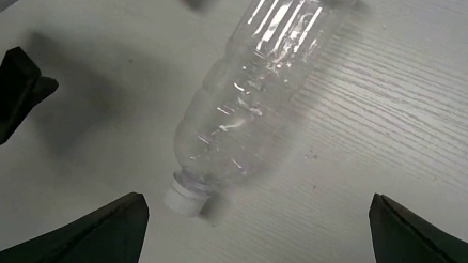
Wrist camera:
If this photo were flipped upside down, would the white-capped bottle at <229, 126> appear above the cap at <184, 201>?
No.
To approach the cap at <184, 201> from its side facing away from the gripper, should you come in from the left or right, in the camera's view?
Left.
